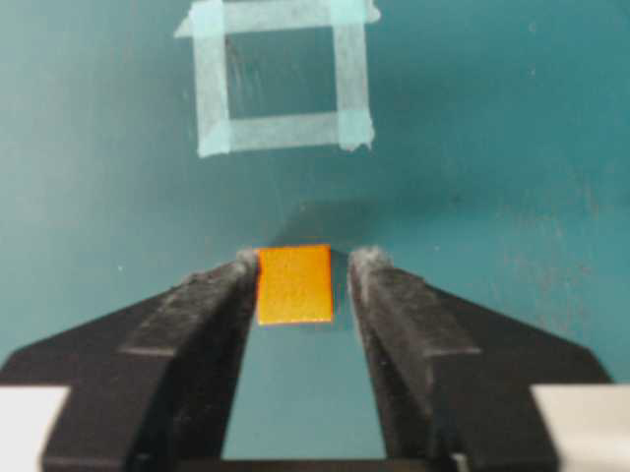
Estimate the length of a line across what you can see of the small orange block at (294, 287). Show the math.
True size ≈ 2.5 cm
Edge pixels: (293, 247), (295, 322)
Size in the image = √((295 - 293)² + (322 - 247)²) = 75 px
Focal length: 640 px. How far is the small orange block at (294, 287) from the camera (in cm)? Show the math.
Depth = focal length · true size / size in the image = 640 · 2.5 / 75 = 21.3 cm
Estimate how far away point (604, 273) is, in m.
0.235
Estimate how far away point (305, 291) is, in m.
0.208
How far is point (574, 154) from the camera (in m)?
0.239
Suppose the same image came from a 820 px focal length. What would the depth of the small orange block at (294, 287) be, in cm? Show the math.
Depth = focal length · true size / size in the image = 820 · 2.5 / 75 = 27.3 cm
